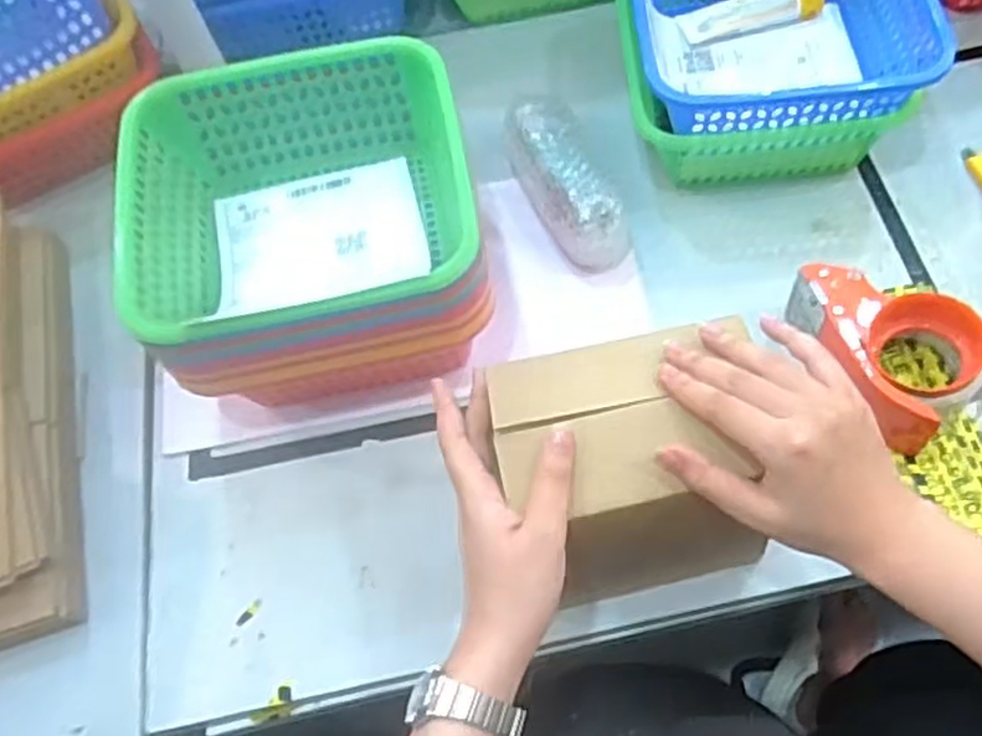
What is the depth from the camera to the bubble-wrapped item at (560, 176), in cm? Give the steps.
Edge pixels: (518, 102), (614, 269)
Actual size parallel to the image plane ≈ 15.6 cm
Apparent size = √((614 − 518)² + (269 − 102)²) = 193 px
Focal length ≈ 850 px
Depth = focal length × actual size / apparent size = 850 × 15.6 / 193 = 68.7 cm
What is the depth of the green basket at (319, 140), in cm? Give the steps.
Edge pixels: (112, 242), (469, 175)
Actual size parallel to the image plane ≈ 25.3 cm
Apparent size = √((469 − 112)² + (242 − 175)²) = 363 px
Depth = focal length × actual size / apparent size = 850 × 25.3 / 363 = 59.2 cm
